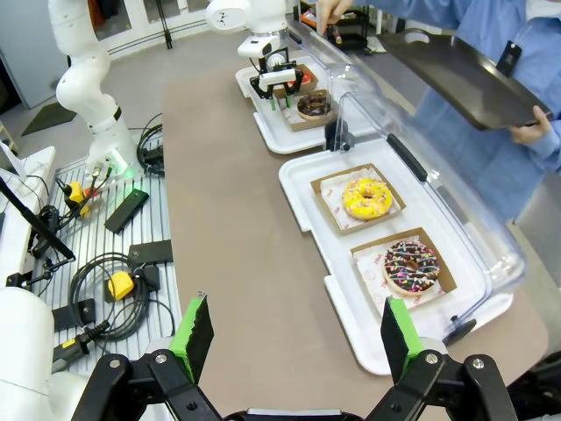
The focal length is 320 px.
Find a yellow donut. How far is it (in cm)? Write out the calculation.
Position in the image: (366, 197)
Edges: (343, 199), (392, 199)
Size in pixels = 392 − 343 = 49 px
Physical size ≈ 9.4 cm
Depth = focal length × physical size / size in pixels = 320 × 9.4 / 49 = 61.4 cm
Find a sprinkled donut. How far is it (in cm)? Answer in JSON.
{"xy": [412, 267], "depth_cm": 47.8}
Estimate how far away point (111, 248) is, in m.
0.77
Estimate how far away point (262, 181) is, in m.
0.67
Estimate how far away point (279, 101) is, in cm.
82.6
